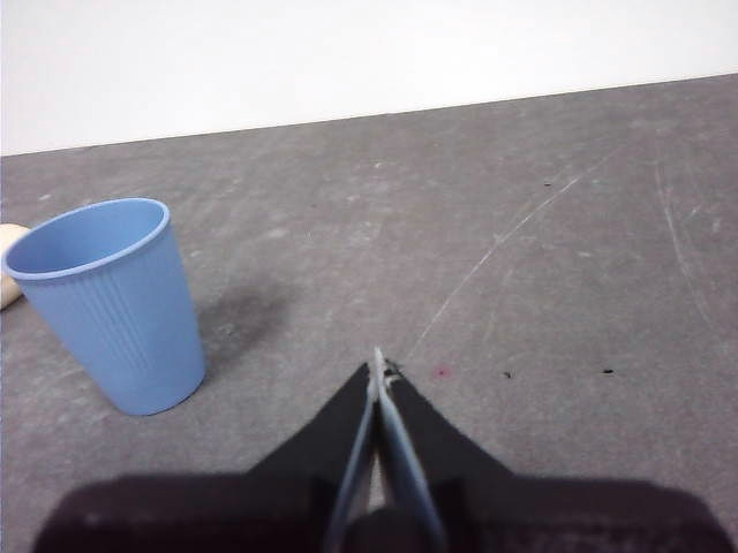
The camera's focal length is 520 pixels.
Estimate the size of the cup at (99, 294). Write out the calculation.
Physical span ≈ 12.1 cm
Edges: (78, 209), (129, 412)
Span in the image = √((129 - 78)² + (412 - 209)²) = 209 px
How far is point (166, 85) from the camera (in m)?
0.722
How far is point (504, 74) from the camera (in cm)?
66.6
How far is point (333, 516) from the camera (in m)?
0.074
